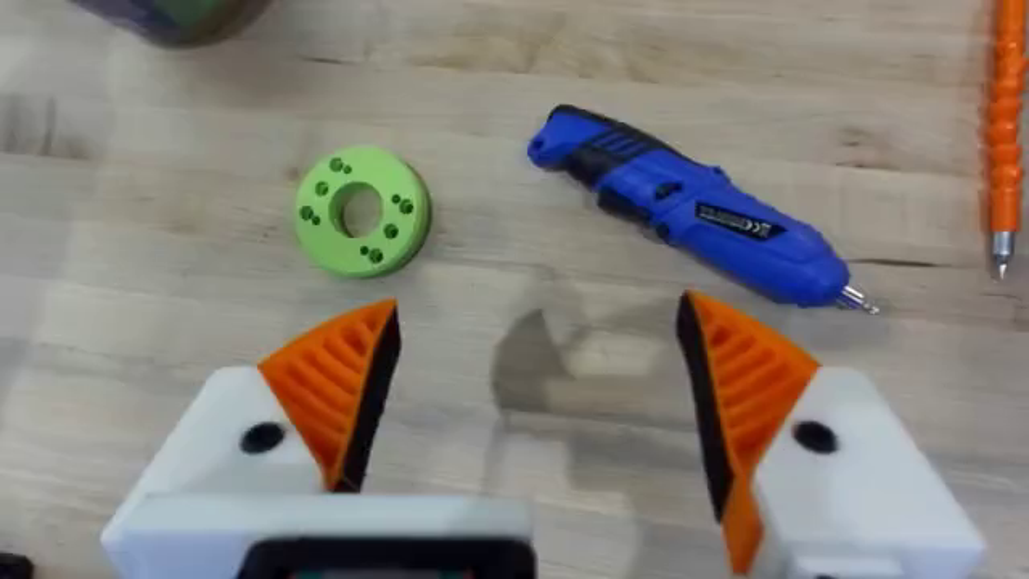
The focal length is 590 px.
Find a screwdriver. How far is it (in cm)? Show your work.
Position in the image: (655, 187)
Endpoints: (544, 126), (869, 299)
Span in the image = sqrt((869 - 544)**2 + (299 - 126)**2) = 368 px
True span ~ 22.9 cm
Depth = focal length * true span / span in the image = 590 * 22.9 / 368 = 36.7 cm
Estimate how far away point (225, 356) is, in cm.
41.4
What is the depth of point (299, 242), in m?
0.413
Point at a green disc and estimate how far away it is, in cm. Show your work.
Position in the image: (359, 168)
Endpoints: (295, 212), (430, 212)
Span in the image = 430 - 295 = 135 px
True span ~ 9.2 cm
Depth = focal length * true span / span in the image = 590 * 9.2 / 135 = 40.2 cm
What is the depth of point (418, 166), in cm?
40.8
